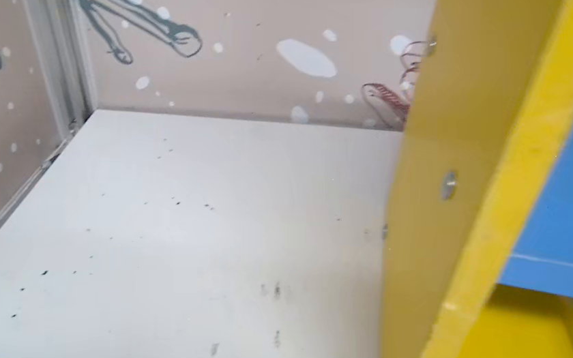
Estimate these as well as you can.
Depth estimate for pixel (109,245), please. Round it. Answer: approximately 34 centimetres
camera distance: pixel (55,106) less than pixel (380,291)? Write 1 for yes and 0 for no. Answer: 0
Pixel (285,107) from pixel (109,245), distance? Round it. Answer: approximately 27 centimetres
Is distance camera to pixel (309,267) smaller than 40 centimetres? Write 1 for yes and 0 for no. Answer: 1
what depth is pixel (527,32) at
Round it. Answer: approximately 13 centimetres
